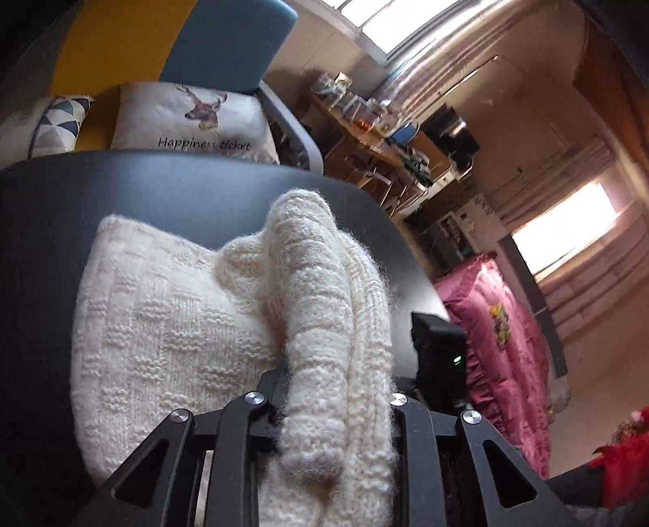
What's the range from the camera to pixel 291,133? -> 63.9 cm
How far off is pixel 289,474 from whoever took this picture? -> 6.1 cm
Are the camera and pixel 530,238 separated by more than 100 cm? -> yep
